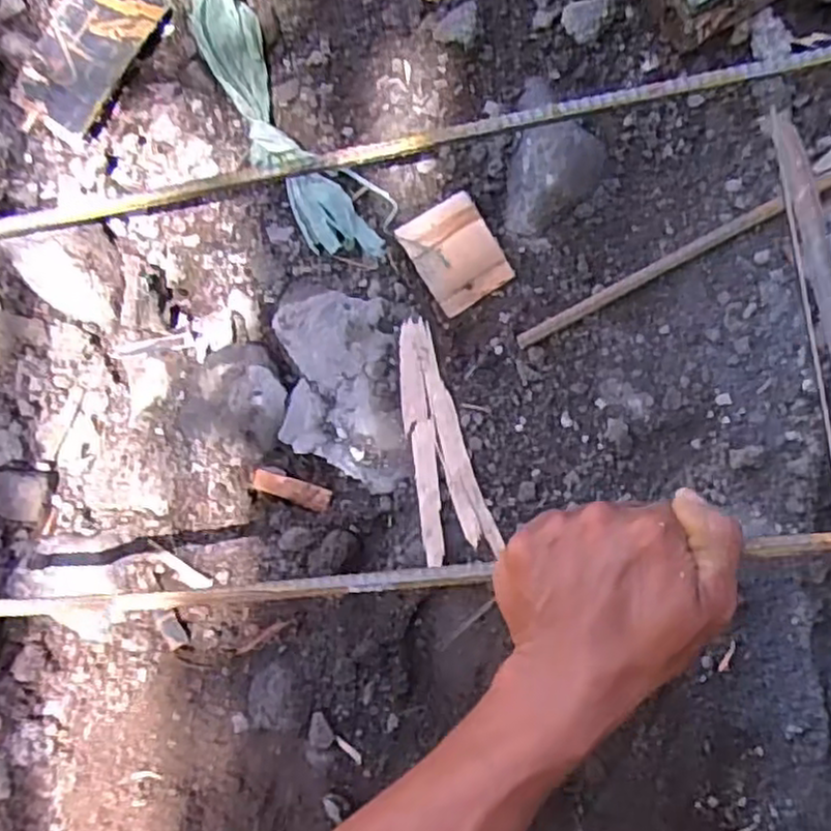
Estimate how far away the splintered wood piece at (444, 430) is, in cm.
50.9
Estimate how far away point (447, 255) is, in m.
0.511
